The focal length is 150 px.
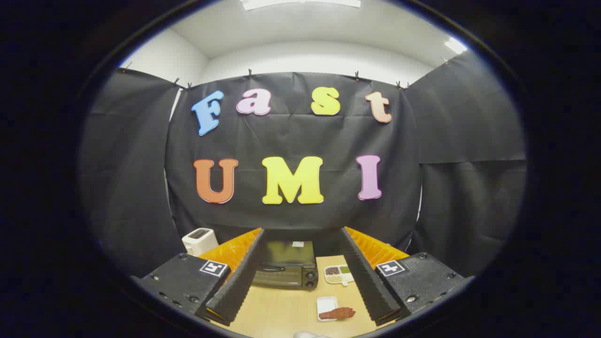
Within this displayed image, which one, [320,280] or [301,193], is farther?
[301,193]

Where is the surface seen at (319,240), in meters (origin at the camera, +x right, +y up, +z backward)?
(0.089, -0.482, -0.825)

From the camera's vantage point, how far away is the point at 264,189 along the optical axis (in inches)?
33.40

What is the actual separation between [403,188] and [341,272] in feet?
2.347

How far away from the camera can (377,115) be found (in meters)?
0.883

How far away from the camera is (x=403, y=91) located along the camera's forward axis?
0.881 m

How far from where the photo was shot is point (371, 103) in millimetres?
886

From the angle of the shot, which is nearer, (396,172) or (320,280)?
(320,280)

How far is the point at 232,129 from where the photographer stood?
0.849m

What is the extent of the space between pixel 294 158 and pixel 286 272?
685 mm

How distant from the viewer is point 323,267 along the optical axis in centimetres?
62.8

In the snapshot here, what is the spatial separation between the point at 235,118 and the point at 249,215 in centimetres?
70.7

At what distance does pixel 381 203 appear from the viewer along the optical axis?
0.865 metres

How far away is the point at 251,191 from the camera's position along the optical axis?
0.837 meters

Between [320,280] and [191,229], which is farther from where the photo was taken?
[191,229]

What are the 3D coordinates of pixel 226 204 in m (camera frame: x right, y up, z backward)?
(-0.473, -0.233, -0.806)

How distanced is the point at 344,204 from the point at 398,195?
39.3cm
